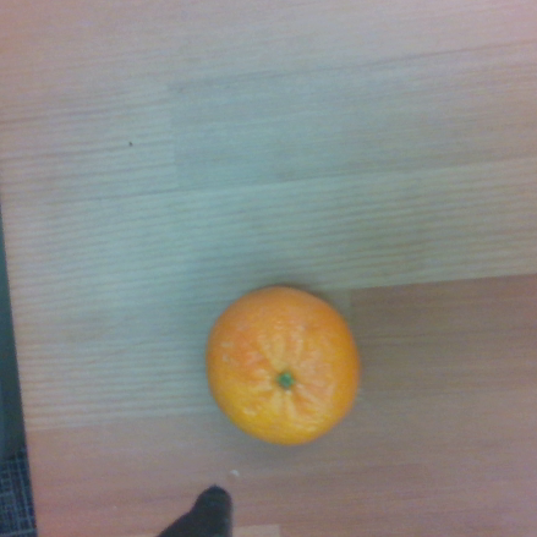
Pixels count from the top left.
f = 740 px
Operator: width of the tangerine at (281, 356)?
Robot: My estimate is 5.2 cm.
